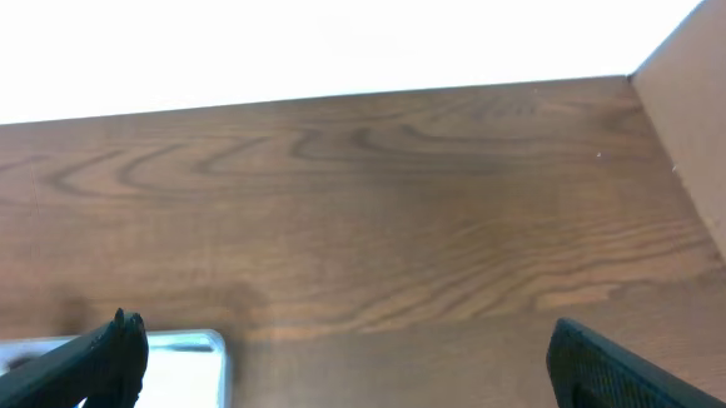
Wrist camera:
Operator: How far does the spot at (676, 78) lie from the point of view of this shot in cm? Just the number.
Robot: 59.5
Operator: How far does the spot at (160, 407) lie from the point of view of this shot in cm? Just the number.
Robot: 40.8
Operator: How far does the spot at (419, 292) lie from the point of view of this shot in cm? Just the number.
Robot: 51.2
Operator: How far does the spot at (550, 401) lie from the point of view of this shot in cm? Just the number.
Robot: 47.1
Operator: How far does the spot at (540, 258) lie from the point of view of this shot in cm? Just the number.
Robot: 54.1
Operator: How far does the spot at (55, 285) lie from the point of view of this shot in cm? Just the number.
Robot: 48.4
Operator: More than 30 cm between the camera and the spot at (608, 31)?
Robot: Yes
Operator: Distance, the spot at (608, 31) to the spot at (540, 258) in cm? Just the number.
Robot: 33.9
